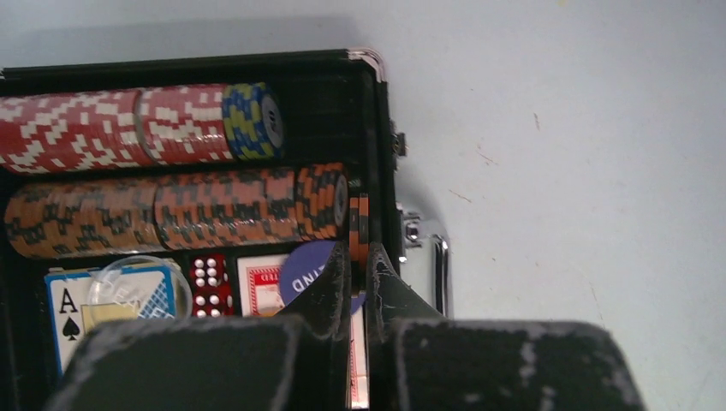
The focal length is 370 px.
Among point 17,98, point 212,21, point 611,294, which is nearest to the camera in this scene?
point 17,98

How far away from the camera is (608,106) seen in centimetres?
23.1

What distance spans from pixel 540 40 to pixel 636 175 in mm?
105

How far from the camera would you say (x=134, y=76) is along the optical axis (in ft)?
0.590

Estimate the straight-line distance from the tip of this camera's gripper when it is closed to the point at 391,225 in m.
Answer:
0.045

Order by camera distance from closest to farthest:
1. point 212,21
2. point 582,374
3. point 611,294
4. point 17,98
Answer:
1. point 582,374
2. point 17,98
3. point 212,21
4. point 611,294

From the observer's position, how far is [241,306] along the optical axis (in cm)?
19.9

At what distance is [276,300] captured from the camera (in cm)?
19.9

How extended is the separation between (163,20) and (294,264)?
0.538 feet

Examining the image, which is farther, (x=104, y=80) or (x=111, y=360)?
(x=104, y=80)

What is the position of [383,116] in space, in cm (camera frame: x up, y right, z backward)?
(4.7, 0.9, -18.9)

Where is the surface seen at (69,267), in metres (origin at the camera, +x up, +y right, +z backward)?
(-0.032, -0.157, -0.194)

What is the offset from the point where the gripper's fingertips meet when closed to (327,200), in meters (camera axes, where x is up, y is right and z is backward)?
(0.021, -0.017, -0.030)

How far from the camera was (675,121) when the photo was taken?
23.3 centimetres

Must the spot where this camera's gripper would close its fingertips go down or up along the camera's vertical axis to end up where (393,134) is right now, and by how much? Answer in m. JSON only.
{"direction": "up", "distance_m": 0.055}

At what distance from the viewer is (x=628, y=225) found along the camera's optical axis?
235 millimetres

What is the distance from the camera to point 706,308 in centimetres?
24.0

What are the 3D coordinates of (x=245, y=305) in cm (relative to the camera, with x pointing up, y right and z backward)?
(-5.3, -6.5, -19.9)

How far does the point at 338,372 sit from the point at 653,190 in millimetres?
264

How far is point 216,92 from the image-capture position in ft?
0.576

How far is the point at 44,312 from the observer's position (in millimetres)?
191

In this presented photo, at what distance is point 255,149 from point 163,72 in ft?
0.195

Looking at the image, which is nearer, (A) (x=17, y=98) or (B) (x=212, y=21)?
(A) (x=17, y=98)

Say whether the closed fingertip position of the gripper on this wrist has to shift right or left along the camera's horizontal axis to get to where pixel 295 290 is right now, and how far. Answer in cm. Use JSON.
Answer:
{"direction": "left", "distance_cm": 3.5}

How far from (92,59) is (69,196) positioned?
0.302 ft

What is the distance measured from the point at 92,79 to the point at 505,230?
24.1cm
